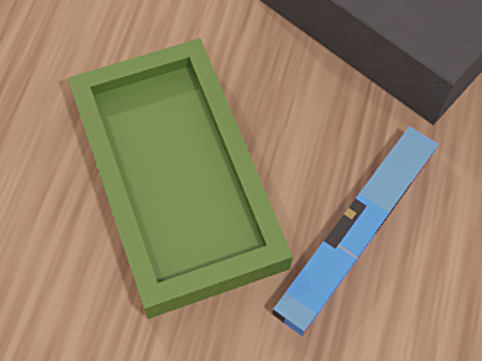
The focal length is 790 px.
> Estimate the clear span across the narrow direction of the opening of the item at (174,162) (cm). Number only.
5
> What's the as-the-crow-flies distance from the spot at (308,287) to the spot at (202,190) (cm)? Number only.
7
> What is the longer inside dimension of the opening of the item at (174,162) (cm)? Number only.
10
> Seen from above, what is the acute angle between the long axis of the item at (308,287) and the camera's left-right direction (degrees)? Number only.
54
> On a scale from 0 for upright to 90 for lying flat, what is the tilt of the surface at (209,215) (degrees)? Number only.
90
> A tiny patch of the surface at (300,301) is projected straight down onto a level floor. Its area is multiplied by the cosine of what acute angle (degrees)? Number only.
0
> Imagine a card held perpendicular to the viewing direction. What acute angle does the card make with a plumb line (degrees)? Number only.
65
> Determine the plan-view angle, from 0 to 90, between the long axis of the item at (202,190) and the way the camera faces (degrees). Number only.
23
